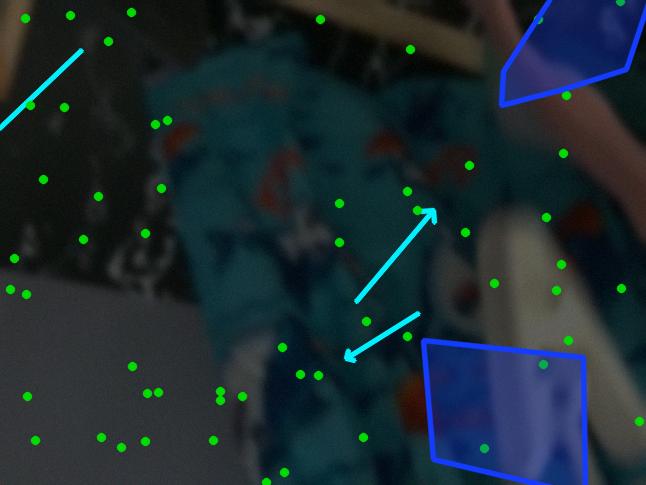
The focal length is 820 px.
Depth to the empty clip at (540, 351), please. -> 7.1 inches
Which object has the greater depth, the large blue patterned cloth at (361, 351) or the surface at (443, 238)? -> the surface at (443, 238)
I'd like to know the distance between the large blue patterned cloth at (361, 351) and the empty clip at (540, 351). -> 5.7 inches
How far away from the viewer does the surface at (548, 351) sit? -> 7.2 inches
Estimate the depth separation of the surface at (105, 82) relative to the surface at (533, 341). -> 15.1 inches
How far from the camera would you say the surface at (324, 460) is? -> 10.7 inches
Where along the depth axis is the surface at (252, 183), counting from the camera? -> 15.4 inches
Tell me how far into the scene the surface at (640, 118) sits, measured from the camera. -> 13.1 inches
